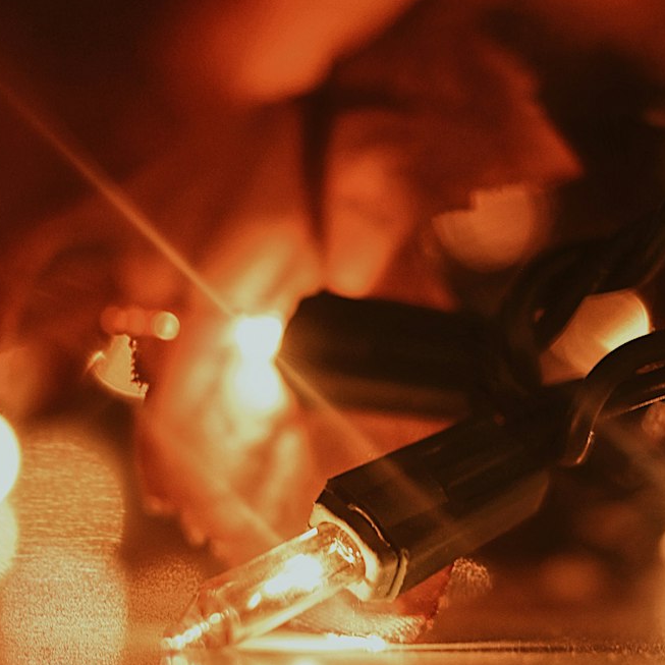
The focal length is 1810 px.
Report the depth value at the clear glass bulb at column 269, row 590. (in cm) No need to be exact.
15 centimeters.
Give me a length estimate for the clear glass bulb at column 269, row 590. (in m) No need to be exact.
0.02 meters.
